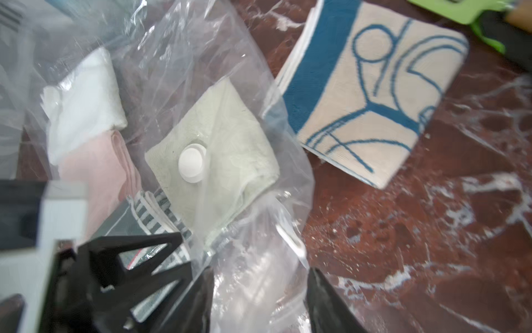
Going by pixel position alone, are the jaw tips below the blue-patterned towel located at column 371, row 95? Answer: Yes.
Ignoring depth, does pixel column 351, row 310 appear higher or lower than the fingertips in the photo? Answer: Lower.
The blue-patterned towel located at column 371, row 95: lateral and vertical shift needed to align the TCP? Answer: 13.5 cm to the right / 5.9 cm up.
